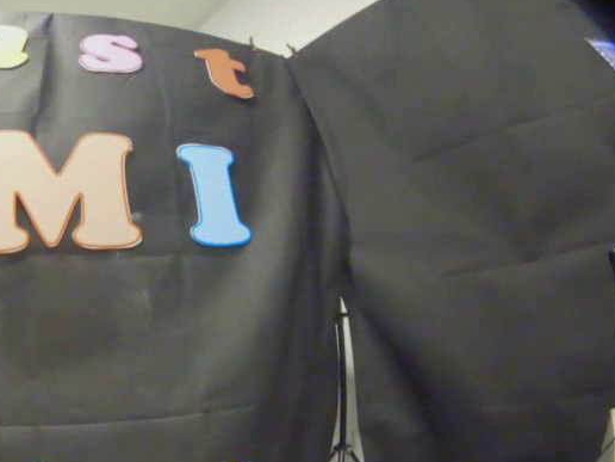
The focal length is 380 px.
1. What's the range from the camera to the black cloth wall at x=88, y=361?
Maybe 53 centimeters.
2. Using depth, how far is pixel x=101, y=393 from the black cloth wall at x=88, y=361?
Around 7 centimeters.
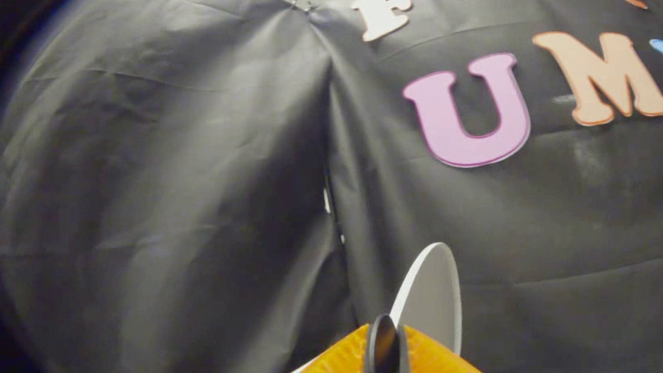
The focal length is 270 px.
3. What's the range from the camera to pixel x=222, y=293?
Maybe 38 centimeters.
4. Using depth, how far is pixel x=280, y=122 from pixel x=318, y=56?
Around 42 centimeters.
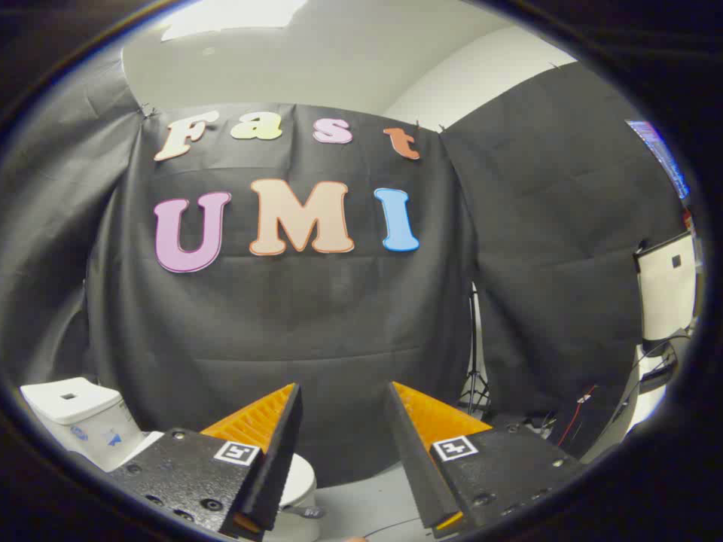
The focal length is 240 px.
5. What's the range from the camera to the tripod stand at x=476, y=376?
Maybe 108 centimeters.
6. Using depth, how far is pixel x=305, y=382 from the tripod stand at x=476, y=376?
Around 95 centimeters.
